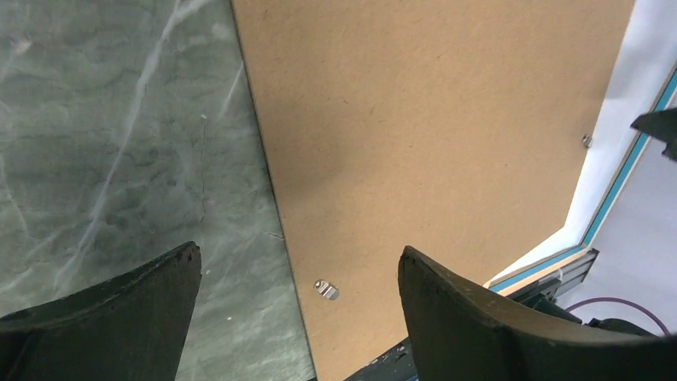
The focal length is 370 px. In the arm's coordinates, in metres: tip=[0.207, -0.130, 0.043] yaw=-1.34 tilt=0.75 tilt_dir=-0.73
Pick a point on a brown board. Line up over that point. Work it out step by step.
Brown board: pixel (428, 98)
Going straight down, the gripper lands at: (254, 215)
Offset right in the picture: about 0.105 m
Offset up in the picture: about 0.045 m
Picture right, in the arm's axes = (cos(yaw), sin(yaw)) = (cos(-1.34), sin(-1.34)) = (0.229, -0.973)
Picture up, in the arm's axes = (-sin(yaw), cos(yaw)) = (0.973, 0.229)
Move = offset right * picture right + offset up * picture up = 0.105 * (0.229, -0.973) + 0.045 * (0.973, 0.229) = (0.068, -0.092) m
Target = tip + move = (0.207, -0.130) + (0.068, -0.092) = (0.275, -0.222) m
Distance to move = sqrt(0.068^2 + (-0.092)^2) = 0.114 m
Lined up to begin with (within 0.02 m)? 0.114 >= 0.02, so no
